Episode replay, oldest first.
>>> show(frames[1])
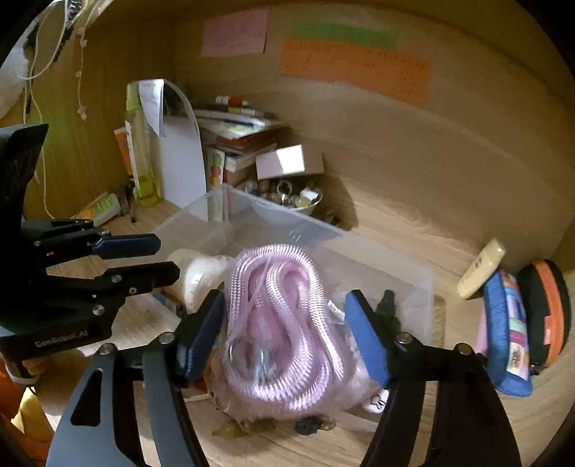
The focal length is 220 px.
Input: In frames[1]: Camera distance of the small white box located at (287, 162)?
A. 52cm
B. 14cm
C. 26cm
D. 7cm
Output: C. 26cm
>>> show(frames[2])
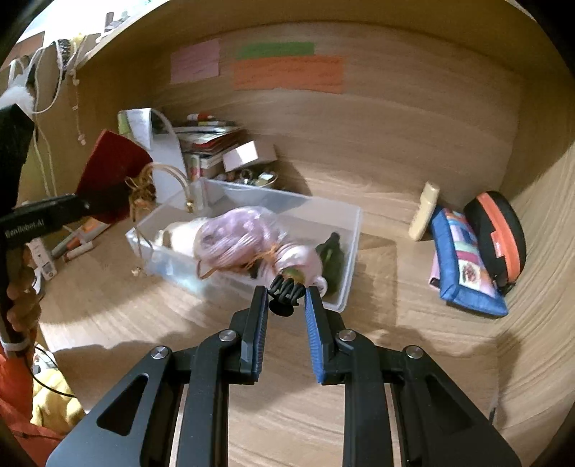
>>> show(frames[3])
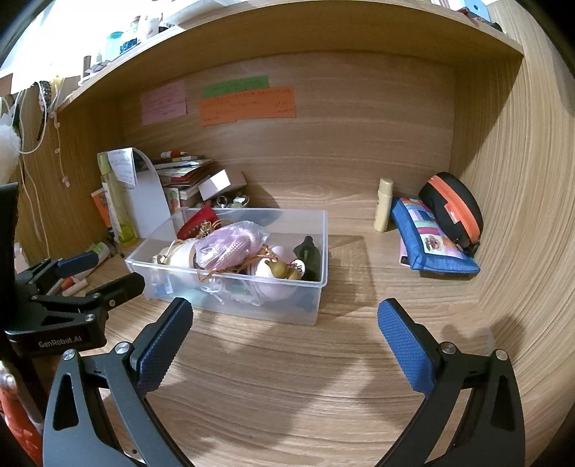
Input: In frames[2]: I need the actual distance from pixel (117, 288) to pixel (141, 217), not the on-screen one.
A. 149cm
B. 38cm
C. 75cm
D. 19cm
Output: D. 19cm
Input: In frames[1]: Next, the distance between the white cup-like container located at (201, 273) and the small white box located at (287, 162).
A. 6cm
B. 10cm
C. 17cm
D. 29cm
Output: C. 17cm
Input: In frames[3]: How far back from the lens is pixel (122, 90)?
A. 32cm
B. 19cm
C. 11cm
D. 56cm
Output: A. 32cm
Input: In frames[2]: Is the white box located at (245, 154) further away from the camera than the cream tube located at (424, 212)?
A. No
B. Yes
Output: B. Yes
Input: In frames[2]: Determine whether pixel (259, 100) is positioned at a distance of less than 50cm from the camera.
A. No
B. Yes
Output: B. Yes
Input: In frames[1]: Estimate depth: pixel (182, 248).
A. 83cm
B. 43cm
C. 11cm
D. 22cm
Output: D. 22cm
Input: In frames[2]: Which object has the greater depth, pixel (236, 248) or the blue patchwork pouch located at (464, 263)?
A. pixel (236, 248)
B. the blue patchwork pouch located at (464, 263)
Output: B. the blue patchwork pouch located at (464, 263)
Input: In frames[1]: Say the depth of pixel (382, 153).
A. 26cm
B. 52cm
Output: A. 26cm
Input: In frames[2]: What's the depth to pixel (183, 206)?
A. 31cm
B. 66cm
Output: A. 31cm
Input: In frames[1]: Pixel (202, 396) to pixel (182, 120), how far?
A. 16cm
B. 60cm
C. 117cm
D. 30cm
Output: D. 30cm
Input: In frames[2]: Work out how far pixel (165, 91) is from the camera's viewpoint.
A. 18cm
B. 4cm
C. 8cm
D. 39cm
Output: D. 39cm
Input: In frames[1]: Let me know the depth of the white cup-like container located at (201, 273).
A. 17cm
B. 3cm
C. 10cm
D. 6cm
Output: A. 17cm
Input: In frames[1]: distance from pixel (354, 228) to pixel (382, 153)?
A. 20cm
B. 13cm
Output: B. 13cm
